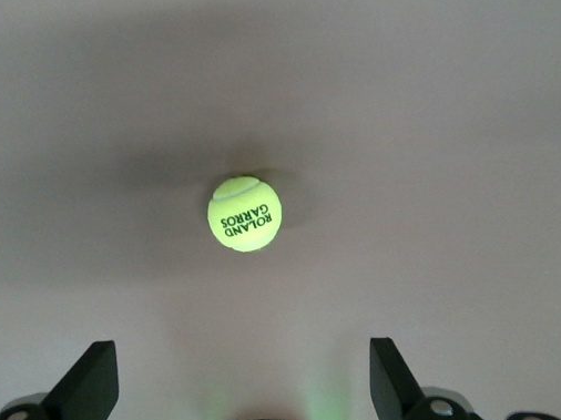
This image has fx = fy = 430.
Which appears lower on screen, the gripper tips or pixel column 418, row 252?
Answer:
the gripper tips
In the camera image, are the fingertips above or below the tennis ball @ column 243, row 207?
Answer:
below
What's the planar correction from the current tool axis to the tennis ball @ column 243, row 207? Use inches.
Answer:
left: 0.4 / up: 0.8
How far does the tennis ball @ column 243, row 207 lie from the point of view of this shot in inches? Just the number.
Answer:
14.3
